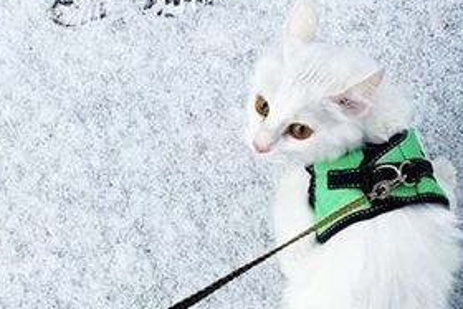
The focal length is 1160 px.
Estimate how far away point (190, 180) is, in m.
1.406
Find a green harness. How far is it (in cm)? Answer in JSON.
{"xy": [372, 182], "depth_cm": 109.9}
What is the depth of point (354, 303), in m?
1.066
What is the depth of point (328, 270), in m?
1.095
